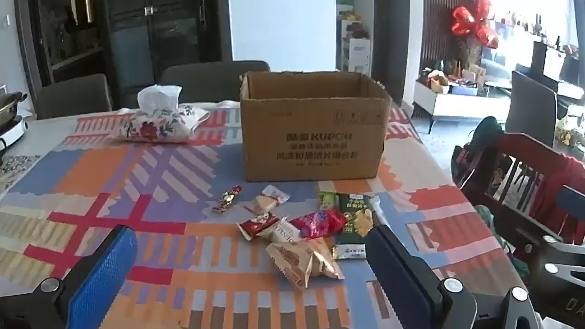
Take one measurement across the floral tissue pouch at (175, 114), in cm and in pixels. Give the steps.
True span ≈ 18.8 cm
Endpoints: (133, 113), (209, 115)
Span in the image = sqrt((209 - 133)^2 + (115 - 113)^2) = 76 px
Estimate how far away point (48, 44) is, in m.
2.138
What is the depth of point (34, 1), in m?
1.353
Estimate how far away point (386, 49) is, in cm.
308.1
